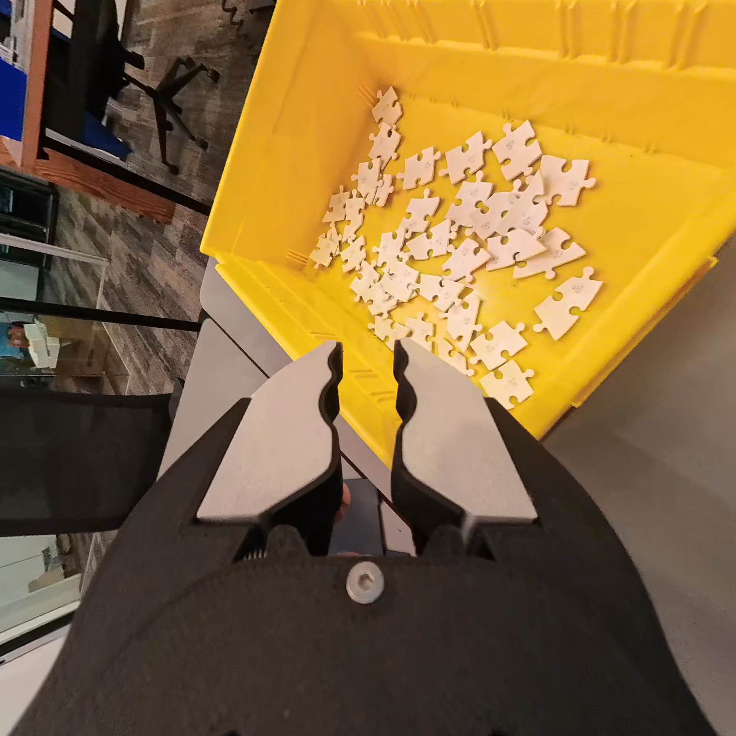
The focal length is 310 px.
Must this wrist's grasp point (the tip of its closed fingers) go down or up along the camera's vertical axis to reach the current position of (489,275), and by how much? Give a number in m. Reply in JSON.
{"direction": "up", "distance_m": 0.056}

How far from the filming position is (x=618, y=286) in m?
0.177

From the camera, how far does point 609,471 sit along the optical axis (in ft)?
0.594

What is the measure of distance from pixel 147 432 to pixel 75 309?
852 mm

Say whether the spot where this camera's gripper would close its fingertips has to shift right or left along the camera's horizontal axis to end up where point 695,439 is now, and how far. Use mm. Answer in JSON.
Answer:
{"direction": "right", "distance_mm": 170}

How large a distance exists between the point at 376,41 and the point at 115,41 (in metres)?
2.389

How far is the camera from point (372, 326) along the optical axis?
10.91 inches

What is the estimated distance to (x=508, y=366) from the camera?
0.210 m

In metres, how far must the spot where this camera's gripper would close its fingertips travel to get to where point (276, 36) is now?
0.245

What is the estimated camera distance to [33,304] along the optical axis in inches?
45.43

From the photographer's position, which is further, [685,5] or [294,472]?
[685,5]

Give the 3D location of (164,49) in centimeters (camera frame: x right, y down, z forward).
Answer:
(-157.1, -246.0, 238.6)

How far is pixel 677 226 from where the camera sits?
0.162 metres

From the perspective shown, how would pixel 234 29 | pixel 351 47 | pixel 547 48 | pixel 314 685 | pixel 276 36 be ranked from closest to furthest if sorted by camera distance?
pixel 314 685 < pixel 547 48 < pixel 276 36 < pixel 351 47 < pixel 234 29

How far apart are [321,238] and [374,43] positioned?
5.89 inches

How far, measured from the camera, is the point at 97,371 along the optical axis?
119.80 inches

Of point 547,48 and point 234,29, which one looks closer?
point 547,48

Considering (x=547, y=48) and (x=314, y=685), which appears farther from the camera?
(x=547, y=48)

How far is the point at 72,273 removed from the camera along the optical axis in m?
4.112

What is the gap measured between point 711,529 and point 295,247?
1.192 feet

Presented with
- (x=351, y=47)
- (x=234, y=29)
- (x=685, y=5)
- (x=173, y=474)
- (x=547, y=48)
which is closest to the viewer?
(x=173, y=474)

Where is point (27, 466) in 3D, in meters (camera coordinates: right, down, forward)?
(-0.798, 0.231, 0.724)

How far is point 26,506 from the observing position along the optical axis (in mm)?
767

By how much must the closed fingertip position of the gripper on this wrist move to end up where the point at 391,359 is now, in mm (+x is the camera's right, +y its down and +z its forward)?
(19, 4, 107)

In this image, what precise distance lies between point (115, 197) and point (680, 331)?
2.715 meters

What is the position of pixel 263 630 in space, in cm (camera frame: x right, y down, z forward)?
(-1.5, 3.7, 4.4)

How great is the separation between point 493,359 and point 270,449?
7.08 inches
